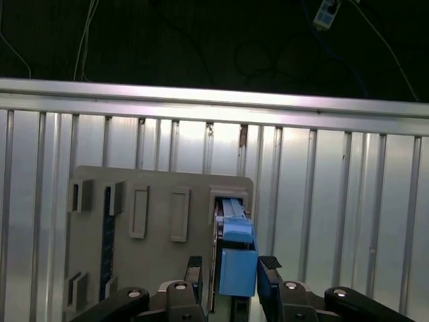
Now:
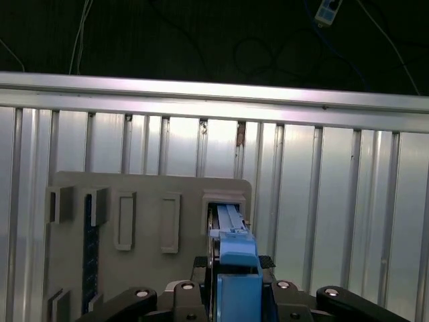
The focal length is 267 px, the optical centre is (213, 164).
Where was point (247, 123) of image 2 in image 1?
[249, 126]
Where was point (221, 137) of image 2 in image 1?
[225, 139]
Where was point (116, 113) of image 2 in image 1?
[130, 116]
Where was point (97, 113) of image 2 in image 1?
[113, 117]
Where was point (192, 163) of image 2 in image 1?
[199, 161]
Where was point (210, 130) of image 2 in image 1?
[216, 132]
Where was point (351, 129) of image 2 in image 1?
[343, 132]
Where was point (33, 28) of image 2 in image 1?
[39, 31]
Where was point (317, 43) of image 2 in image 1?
[316, 47]
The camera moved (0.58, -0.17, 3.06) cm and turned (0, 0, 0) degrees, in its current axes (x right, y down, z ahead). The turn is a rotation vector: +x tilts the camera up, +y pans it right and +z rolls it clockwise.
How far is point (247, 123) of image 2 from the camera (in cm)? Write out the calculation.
In image 1: (249, 126)
Lens distortion: small
Without the rotation = (249, 126) rotated by (0, 0, 0) degrees = (249, 126)
Disparity in y = 126 - 123 = 3 px, too small to triangulate
Depth: about 27.9 cm
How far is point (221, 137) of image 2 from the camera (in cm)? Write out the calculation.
In image 1: (225, 139)
Lens distortion: small
Without the rotation = (225, 139) rotated by (0, 0, 0) degrees = (225, 139)
Disparity in x = 225 - 221 = 4 px, too small to triangulate
Depth: about 28.0 cm
